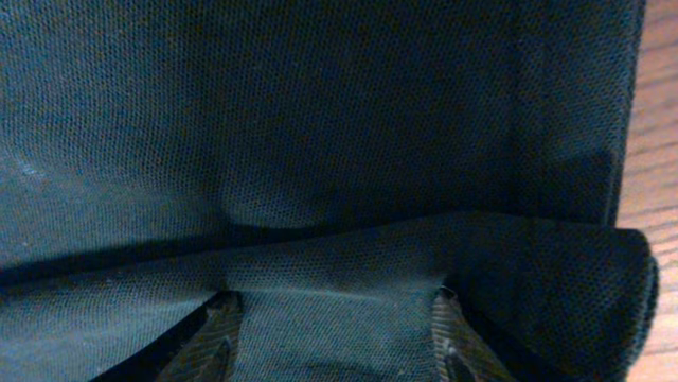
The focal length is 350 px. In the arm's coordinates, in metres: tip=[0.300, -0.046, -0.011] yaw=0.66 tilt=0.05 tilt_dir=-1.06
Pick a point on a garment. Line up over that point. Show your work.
Garment: pixel (319, 155)
Spot straight below the gripper: (335, 312)
Gap right in the image ≈ -0.003 m
Gap up in the image ≈ 0.044 m
Image right, in the arm's axes = (cos(yaw), sin(yaw)) = (cos(0.66), sin(0.66)) = (0.790, 0.613)
Image up, in the arm's axes = (-sin(yaw), cos(yaw)) = (-0.613, 0.790)
Move = gap right × image right + gap up × image up = -0.003 × (0.790, 0.613) + 0.044 × (-0.613, 0.790) = (-0.029, 0.033) m
Goal = tip + move = (0.300, -0.046) + (-0.029, 0.033) = (0.271, -0.013) m
Distance to move = √((-0.029)² + 0.033²) = 0.044 m
Lined up before moving (within 0.02 m)? 0.044 ≥ 0.02, so no
